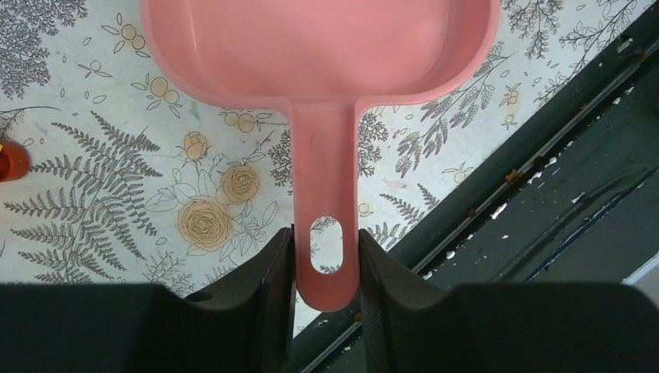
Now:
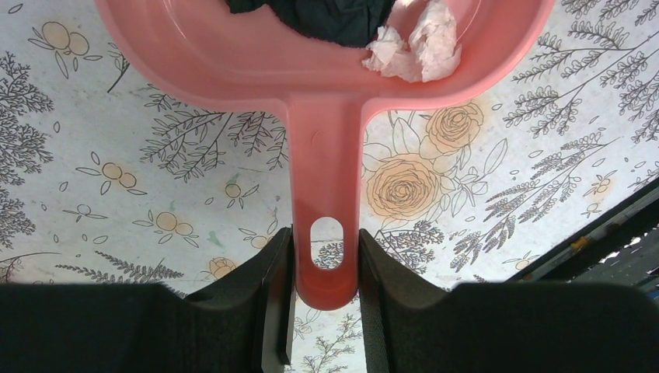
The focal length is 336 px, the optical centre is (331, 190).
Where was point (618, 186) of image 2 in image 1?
[525, 100]
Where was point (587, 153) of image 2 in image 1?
[494, 63]
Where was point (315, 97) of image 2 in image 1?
moved
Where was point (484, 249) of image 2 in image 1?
[424, 153]
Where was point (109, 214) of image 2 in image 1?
[114, 73]
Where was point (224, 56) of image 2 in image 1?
out of view
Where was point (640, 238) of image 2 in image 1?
[556, 158]
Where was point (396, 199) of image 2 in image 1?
hidden
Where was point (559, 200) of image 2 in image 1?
[481, 107]
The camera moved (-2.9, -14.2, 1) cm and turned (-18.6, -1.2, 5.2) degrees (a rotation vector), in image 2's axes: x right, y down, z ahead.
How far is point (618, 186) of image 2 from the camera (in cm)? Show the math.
Same point in image 1: (525, 100)
Lens distortion: small
Corrected for the turn = (525, 100) rotated by (18.6, 1.2, -5.2) degrees = (553, -58)
Parallax in y = -58 - 186 = -244 px
Pixels from centre = -58 - 190 = -248 px
Depth = (focal length · move down - pixels from centre · move ahead) / parallax = (336 · (-14.2) - (-248) · 1) / (-244) = (-4771.2 - (-248)) / (-244) = -4523.2 / (-244) = 18.5 cm
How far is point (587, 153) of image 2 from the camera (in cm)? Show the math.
Same point in image 1: (494, 63)
Lens distortion: small
Corrected for the turn = (494, 63) rotated by (18.6, 1.2, -5.2) degrees = (519, -108)
Parallax in y = -108 - 153 = -261 px
Pixels from centre = -108 - 190 = -298 px
Depth = (focal length · move down - pixels from centre · move ahead) / parallax = (336 · (-14.2) - (-298) · 1) / (-261) = (-4771.2 - (-298)) / (-261) = -4473.2 / (-261) = 17.1 cm
